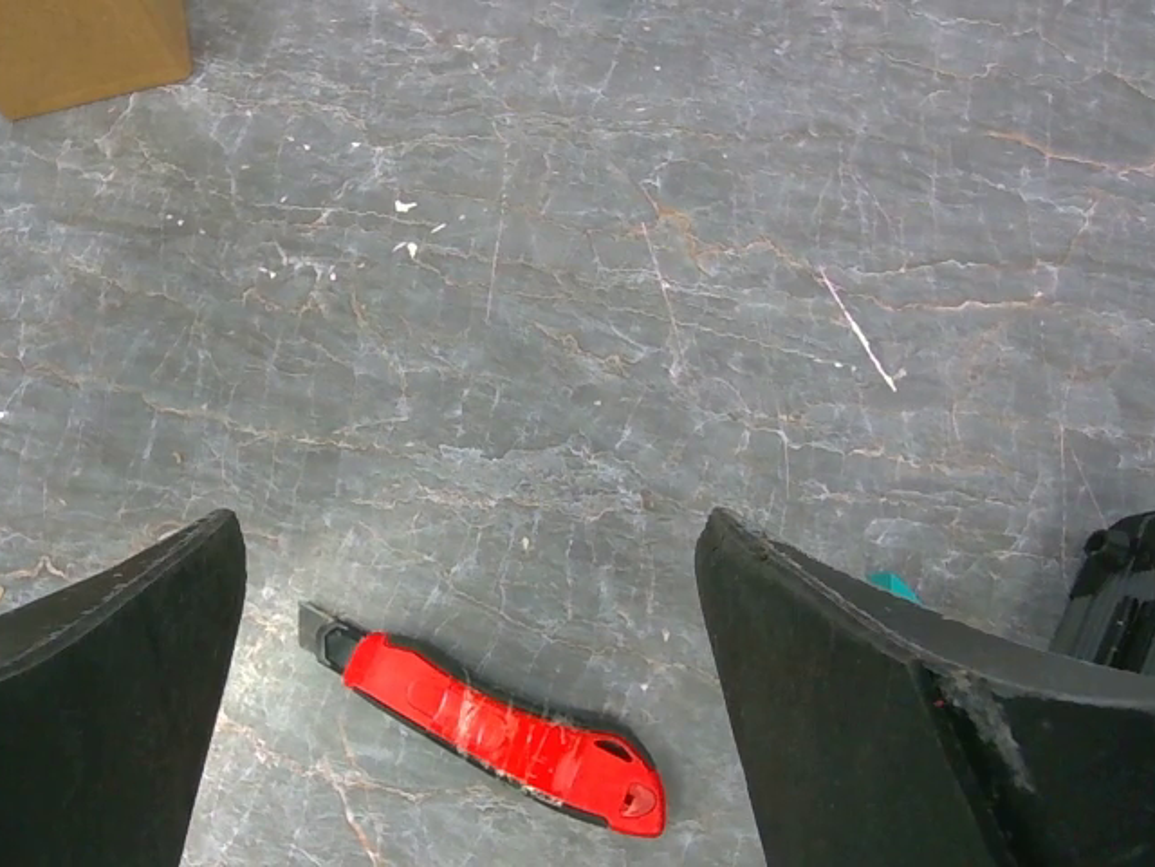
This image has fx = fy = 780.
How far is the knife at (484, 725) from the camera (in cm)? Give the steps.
Real span ≈ 16.6 cm
Opposite edges: (303, 648), (666, 804)
Span in pixels = √((666 - 303)² + (804 - 648)²) = 395 px
Depth = focal length × real span / span in pixels = 780 × 16.6 / 395 = 32.8 cm
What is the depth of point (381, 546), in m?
0.36
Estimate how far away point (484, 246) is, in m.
0.39
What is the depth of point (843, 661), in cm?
8.9
